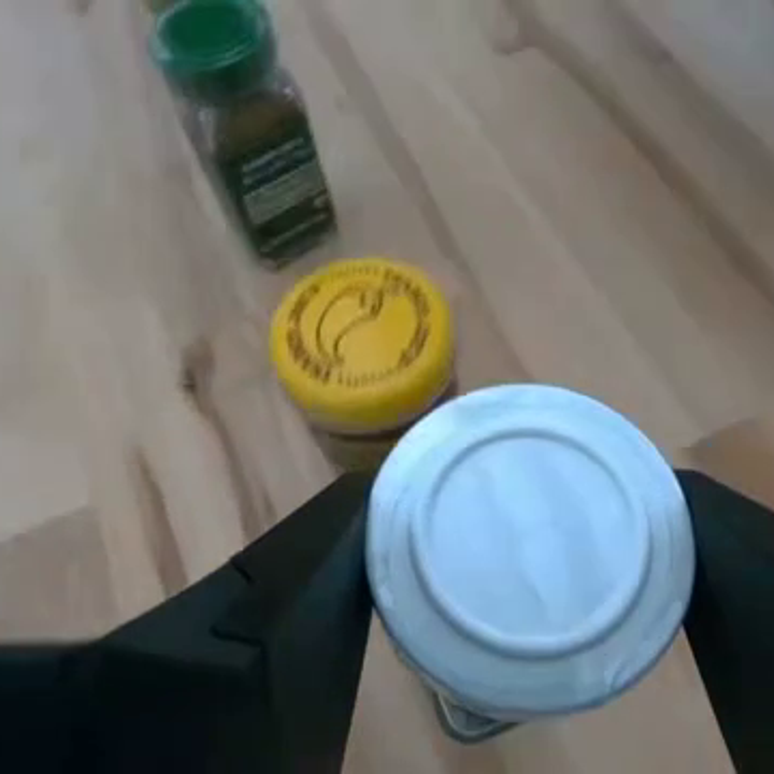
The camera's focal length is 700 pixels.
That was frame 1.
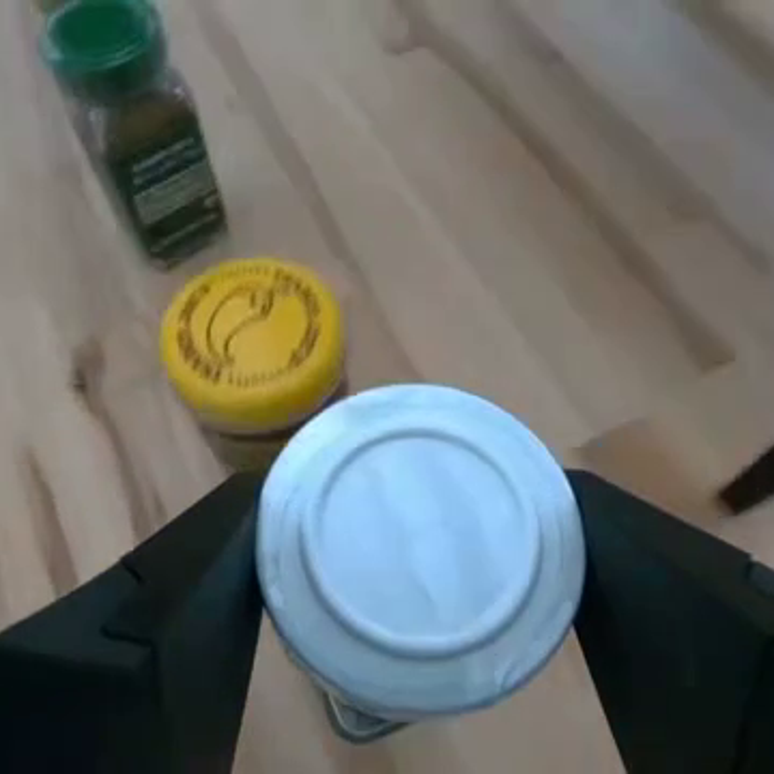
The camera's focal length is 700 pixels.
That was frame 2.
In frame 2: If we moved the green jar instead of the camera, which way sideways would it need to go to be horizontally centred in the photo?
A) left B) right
B
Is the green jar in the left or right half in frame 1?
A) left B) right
A
